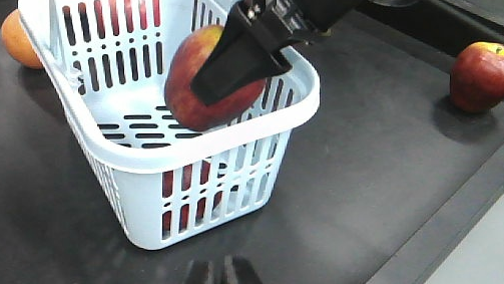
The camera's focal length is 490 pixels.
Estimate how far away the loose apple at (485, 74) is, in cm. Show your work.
True size ≈ 8.1 cm
Opposite edges: (485, 42), (485, 111)
Size in the image = 111 − 42 = 69 px
Distance = focal length × true size ÷ size in the image = 490 × 8.1 ÷ 69 = 57.5 cm
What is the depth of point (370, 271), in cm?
45.5
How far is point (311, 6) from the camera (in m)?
0.321
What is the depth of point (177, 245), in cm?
46.6
